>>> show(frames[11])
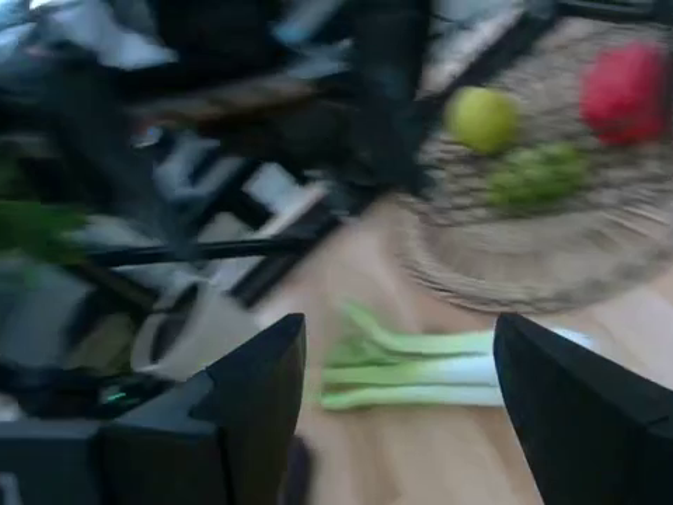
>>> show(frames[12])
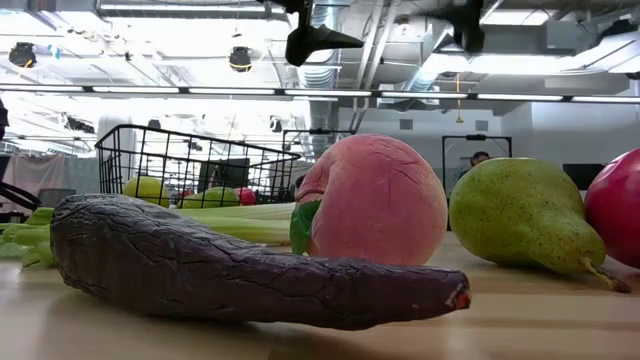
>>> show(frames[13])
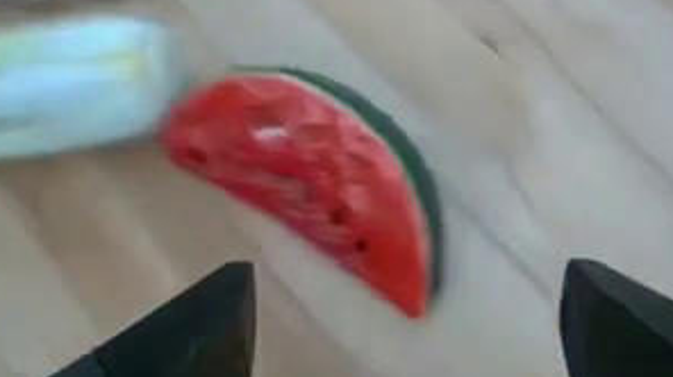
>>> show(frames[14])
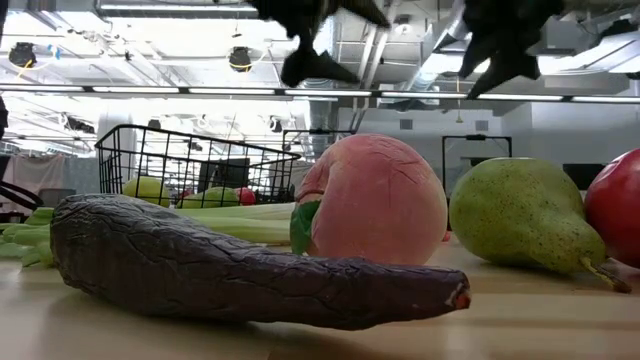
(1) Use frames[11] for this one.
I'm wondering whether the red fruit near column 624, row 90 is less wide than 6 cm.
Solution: Nope.
